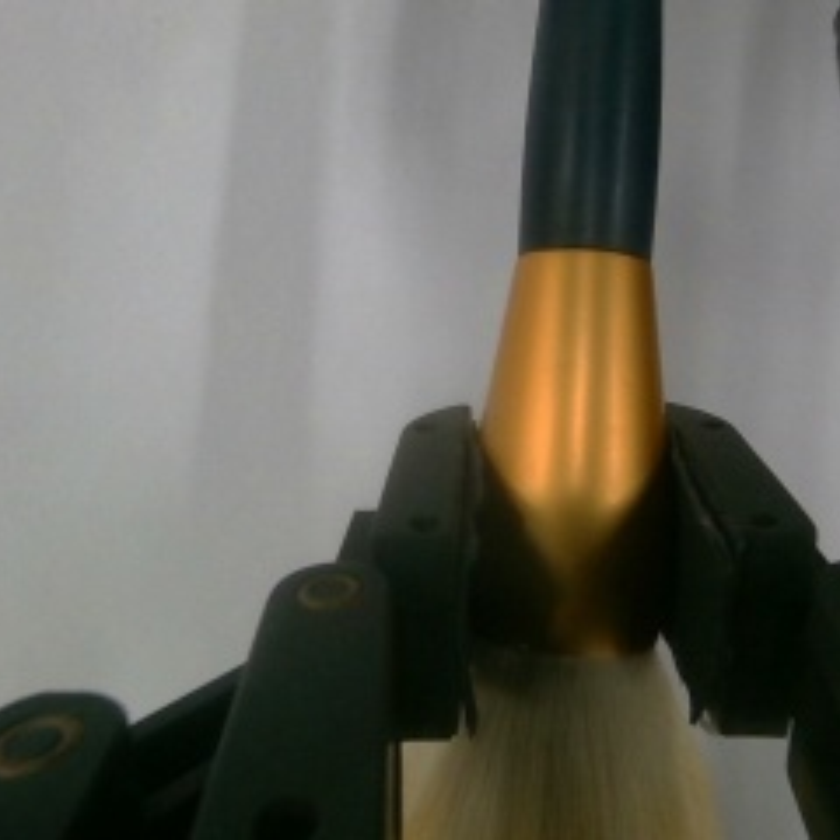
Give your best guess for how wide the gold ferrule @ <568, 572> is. about 1.8 centimeters
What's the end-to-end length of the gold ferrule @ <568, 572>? about 3.9 centimeters
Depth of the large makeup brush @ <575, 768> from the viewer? about 6.7 centimeters
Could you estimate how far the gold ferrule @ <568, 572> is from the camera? about 7.3 centimeters
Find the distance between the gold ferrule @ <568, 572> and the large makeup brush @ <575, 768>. about 1.7 centimeters
